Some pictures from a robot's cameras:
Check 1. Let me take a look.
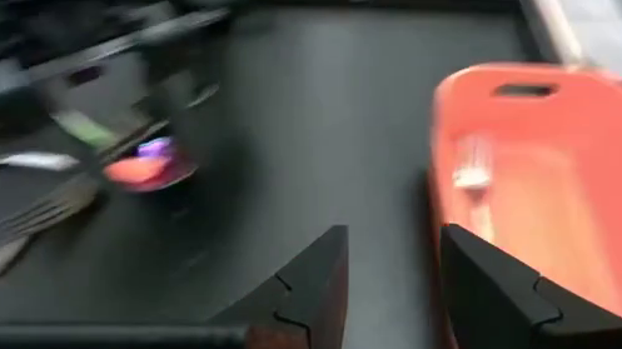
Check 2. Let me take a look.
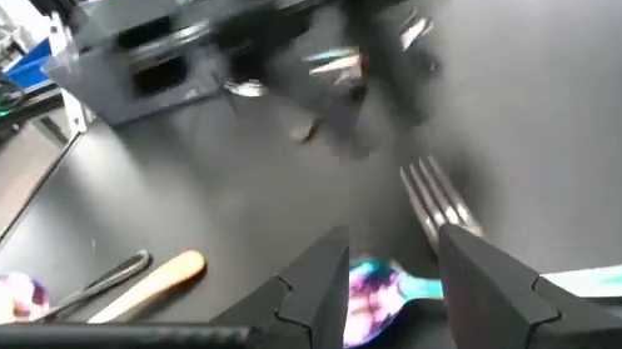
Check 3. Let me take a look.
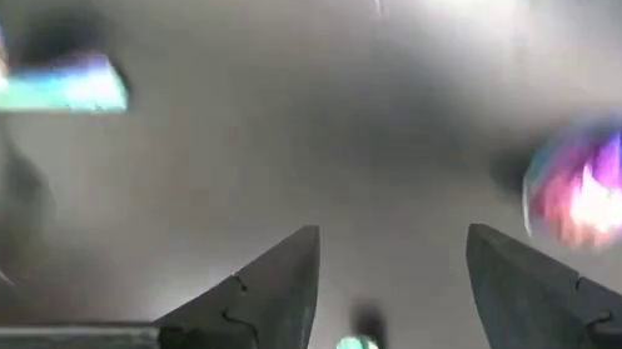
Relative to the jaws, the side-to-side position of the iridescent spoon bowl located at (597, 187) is 88 millimetres to the right.
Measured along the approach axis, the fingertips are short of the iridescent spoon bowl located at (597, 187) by 54 millimetres.
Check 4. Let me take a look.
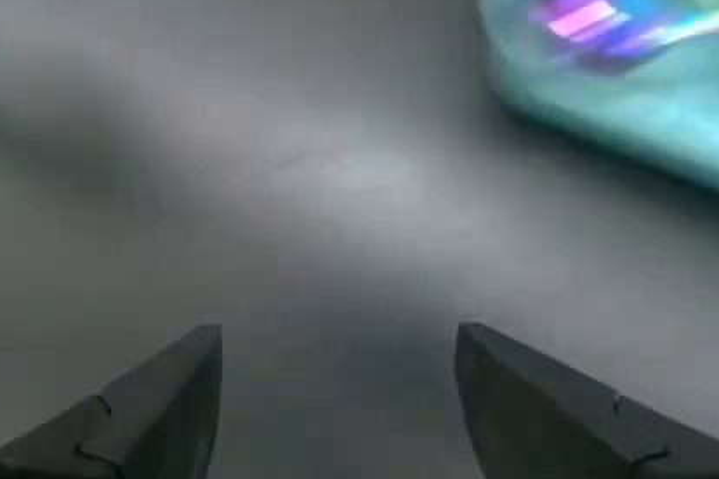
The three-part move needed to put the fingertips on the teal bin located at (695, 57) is 179 millimetres to the right, 50 millimetres up and 178 millimetres forward.
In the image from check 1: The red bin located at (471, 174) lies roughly 208 millimetres from the fingertips.
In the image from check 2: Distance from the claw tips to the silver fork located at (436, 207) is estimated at 126 millimetres.
